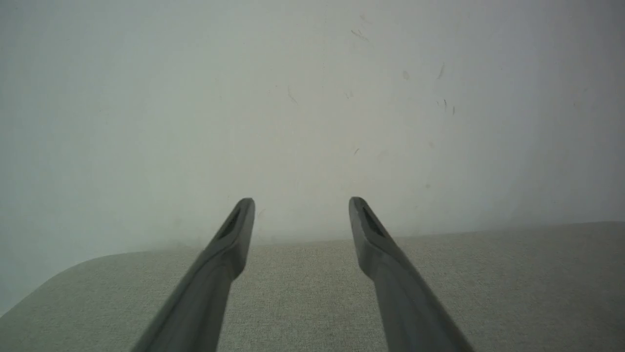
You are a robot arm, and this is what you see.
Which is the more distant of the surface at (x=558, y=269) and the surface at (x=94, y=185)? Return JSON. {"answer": "surface at (x=94, y=185)"}
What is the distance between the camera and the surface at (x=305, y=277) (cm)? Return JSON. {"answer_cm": 29.9}
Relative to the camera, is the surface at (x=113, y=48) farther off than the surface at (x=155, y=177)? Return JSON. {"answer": false}
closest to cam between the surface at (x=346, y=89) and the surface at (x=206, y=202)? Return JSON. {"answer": "surface at (x=346, y=89)"}
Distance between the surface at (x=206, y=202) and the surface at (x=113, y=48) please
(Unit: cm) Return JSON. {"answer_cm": 30.9}
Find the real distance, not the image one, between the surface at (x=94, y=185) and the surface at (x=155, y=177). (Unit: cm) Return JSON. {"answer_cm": 12.6}
